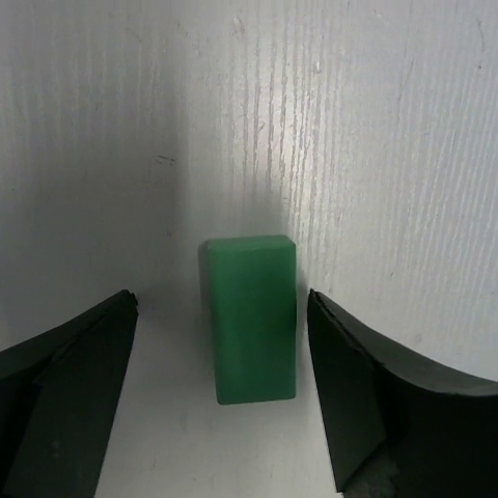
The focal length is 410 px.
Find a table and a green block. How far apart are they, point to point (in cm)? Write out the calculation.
Table: pixel (404, 126), depth ≈ 14.2 cm
Green block: pixel (250, 316), depth ≈ 14.0 cm
Offset in the image plane ≈ 8.6 cm
Depth offset = 14.2 − 14.0 = 0.2 cm
Distance = √(offset in the image plane² + depth offset²) = √(8.6² + 0.2²) = 8.6 cm
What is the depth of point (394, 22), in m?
0.133
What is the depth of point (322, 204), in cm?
14.6
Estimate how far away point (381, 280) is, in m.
0.156
